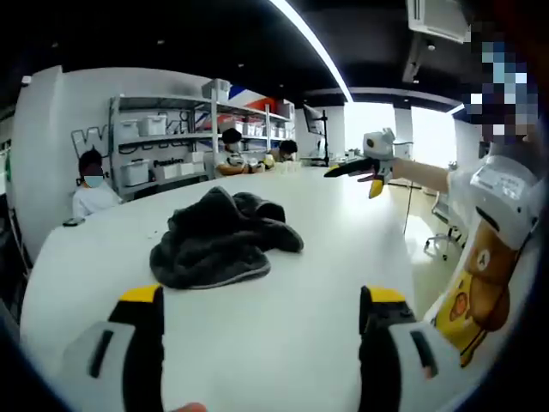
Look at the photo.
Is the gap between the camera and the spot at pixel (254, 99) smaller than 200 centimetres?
No
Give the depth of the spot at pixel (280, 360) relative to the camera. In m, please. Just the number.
0.133
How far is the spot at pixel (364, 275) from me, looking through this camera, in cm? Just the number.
25.5
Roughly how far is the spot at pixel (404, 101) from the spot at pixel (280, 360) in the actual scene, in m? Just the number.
7.236
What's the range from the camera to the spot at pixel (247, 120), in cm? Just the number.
367.1
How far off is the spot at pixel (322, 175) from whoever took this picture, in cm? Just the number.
140.0
